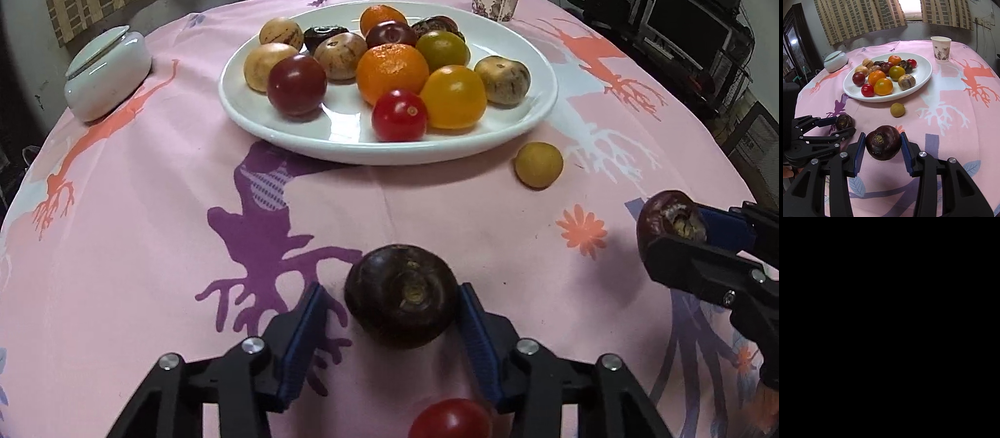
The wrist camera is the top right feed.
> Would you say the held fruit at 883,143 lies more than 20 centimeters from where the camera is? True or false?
false
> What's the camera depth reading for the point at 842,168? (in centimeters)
5.8 centimeters
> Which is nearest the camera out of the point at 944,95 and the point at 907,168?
the point at 907,168
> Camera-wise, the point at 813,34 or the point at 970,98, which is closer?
the point at 970,98
